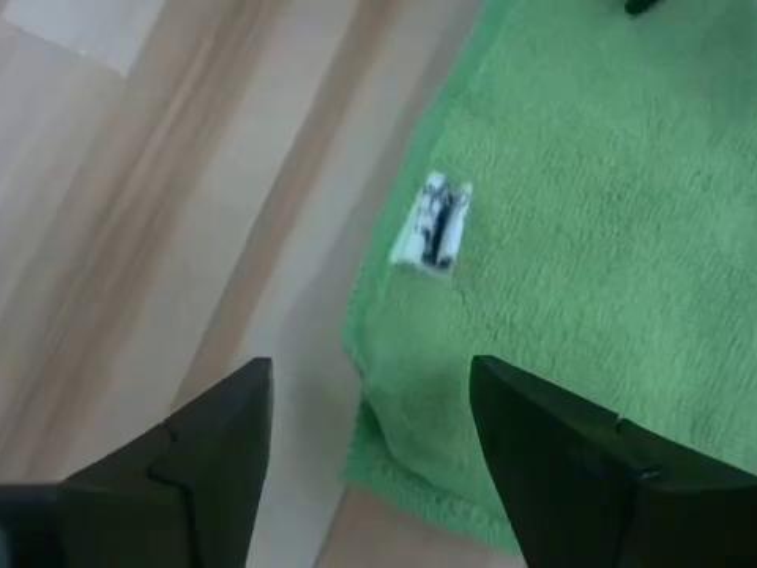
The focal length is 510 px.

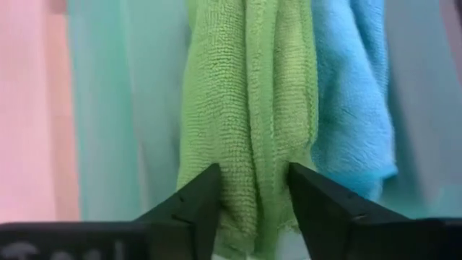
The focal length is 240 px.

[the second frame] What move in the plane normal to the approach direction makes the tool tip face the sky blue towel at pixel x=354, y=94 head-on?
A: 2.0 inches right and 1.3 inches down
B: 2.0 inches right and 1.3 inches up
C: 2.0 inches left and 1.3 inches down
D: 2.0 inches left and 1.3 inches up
B
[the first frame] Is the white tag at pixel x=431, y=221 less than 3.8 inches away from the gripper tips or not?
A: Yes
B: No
A
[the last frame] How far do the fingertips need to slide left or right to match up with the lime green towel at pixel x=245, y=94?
0.2 inches left
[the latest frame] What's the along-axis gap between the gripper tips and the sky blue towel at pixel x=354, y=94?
0.8 inches
